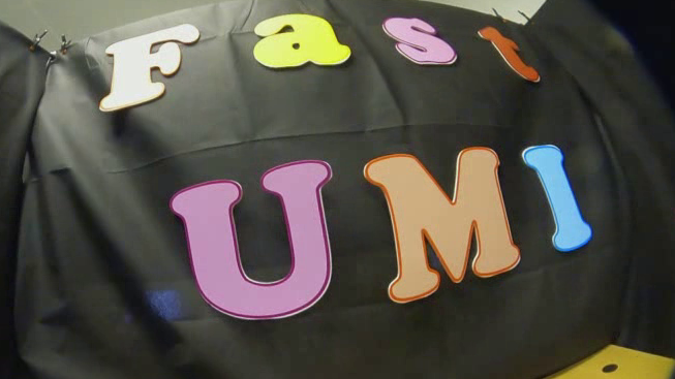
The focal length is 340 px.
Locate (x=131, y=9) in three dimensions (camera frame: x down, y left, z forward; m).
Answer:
(-0.670, 0.515, 0.735)

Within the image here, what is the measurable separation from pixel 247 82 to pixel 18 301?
76.2cm

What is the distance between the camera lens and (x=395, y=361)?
1.695 ft

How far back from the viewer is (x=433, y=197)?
632 millimetres

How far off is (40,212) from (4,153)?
20.0 cm

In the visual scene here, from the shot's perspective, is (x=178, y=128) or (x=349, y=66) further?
(x=349, y=66)

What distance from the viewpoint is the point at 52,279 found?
1.552ft

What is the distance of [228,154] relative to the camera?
601 millimetres

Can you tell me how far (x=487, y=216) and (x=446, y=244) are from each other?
4.84 inches

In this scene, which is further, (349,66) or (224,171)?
(349,66)

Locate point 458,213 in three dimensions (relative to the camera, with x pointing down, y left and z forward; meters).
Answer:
(0.039, -0.243, 0.628)

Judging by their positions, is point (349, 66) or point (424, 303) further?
point (349, 66)

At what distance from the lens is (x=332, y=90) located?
70.6cm

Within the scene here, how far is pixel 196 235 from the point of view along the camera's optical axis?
541mm

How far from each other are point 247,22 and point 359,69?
29.8cm

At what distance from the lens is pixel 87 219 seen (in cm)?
52.6

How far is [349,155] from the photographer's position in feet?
2.123

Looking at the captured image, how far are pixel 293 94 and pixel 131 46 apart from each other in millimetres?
435

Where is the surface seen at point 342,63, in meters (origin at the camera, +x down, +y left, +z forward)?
(-0.335, -0.038, 0.741)

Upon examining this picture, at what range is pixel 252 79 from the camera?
26.28 inches

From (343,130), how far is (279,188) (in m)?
0.197
